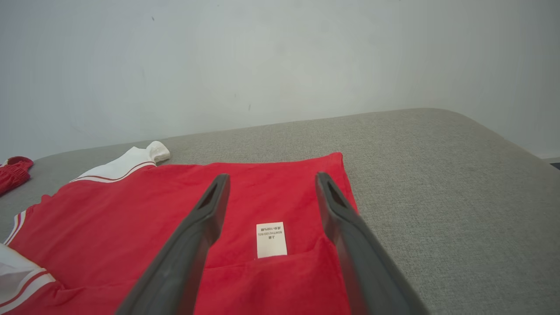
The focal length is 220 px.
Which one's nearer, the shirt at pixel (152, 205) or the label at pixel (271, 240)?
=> It's the label.
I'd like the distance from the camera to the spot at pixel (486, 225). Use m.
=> Looks like 0.184 m.
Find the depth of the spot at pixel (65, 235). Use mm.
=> Close to 236 mm.
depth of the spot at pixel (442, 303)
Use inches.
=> Somewhere near 5.6 in.
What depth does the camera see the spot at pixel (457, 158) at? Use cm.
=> Its depth is about 26.8 cm.
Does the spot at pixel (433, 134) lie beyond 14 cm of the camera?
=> Yes.
